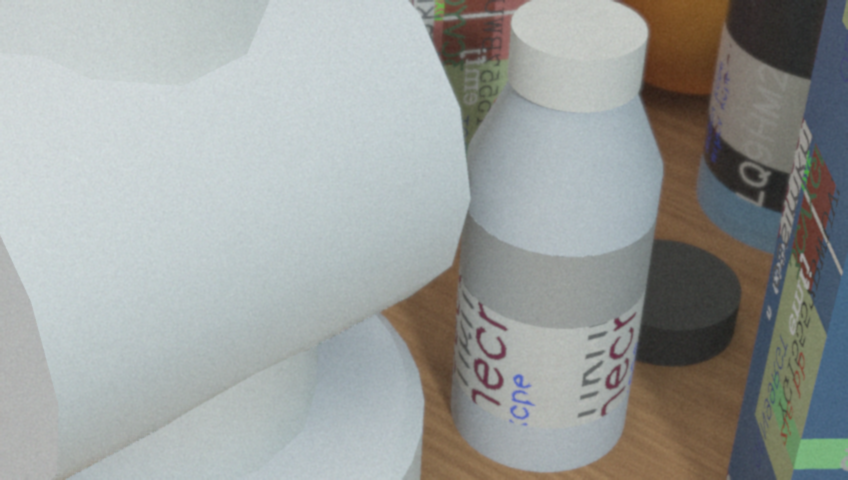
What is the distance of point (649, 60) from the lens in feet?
1.693

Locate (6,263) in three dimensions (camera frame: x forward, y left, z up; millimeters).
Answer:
(263, 71, -4)

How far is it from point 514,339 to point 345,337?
0.041 meters

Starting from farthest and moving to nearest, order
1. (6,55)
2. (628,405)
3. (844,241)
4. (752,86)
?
1. (752,86)
2. (628,405)
3. (844,241)
4. (6,55)

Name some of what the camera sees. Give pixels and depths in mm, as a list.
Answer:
- bottle (556, 241): 348 mm

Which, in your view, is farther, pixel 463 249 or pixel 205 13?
pixel 463 249

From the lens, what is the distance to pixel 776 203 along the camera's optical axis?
45.8 centimetres

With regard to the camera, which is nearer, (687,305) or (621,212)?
(621,212)

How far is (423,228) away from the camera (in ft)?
1.051

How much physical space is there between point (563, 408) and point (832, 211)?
96 millimetres

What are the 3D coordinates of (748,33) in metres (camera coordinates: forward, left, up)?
(0.441, -0.092, 0.059)

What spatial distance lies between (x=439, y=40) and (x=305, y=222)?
0.540 feet

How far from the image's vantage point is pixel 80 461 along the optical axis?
0.943ft

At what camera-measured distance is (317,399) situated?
1.171 ft

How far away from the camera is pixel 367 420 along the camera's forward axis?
352 mm

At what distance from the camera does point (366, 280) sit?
0.318m

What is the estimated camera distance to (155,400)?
292 millimetres

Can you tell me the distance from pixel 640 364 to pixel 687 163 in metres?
0.105
